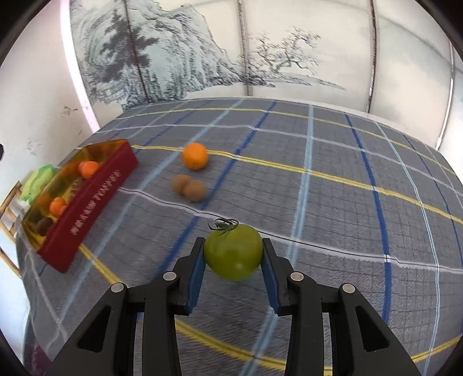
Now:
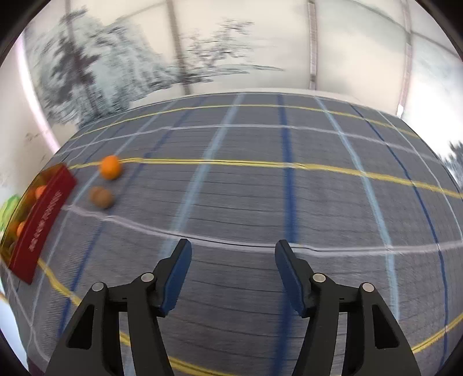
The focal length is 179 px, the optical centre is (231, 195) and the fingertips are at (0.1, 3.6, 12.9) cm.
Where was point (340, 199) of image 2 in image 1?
[410, 223]
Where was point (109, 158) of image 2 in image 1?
[195, 145]
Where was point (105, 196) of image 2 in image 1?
[197, 188]
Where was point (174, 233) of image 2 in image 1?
[297, 240]
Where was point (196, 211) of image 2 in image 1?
[313, 221]
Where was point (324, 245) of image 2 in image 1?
[404, 259]
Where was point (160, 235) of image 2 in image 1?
[280, 241]
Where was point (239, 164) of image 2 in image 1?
[336, 180]
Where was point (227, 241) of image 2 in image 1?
[344, 251]
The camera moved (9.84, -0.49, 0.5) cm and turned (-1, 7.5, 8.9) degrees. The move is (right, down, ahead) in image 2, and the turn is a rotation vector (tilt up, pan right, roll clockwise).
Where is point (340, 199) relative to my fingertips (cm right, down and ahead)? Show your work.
Same point in image 1: (410, 223)
Lens distortion: too large to triangulate
Depth by eye ≈ 16.5 cm
Right of the camera ≈ 11.6 cm
Down from the camera ≈ 0.4 cm
Offset = (right, down, depth) - fingertips = (11.6, 0.4, 16.5) - (0.1, 3.6, 12.9) = (11.5, -3.2, 3.6) cm
Between the fingers? no
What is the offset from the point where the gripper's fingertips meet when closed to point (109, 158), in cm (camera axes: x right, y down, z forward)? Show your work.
Same point in image 1: (195, 145)
Lens distortion: too large to triangulate
Depth by eye ≈ 22.3 cm
Right of the camera ≈ -18.8 cm
Down from the camera ≈ -5.8 cm
Offset = (right, down, depth) - fingertips = (-18.8, -5.8, 22.3) - (0.1, 3.6, 12.9) = (-18.9, -9.4, 9.4) cm
Between the fingers? no
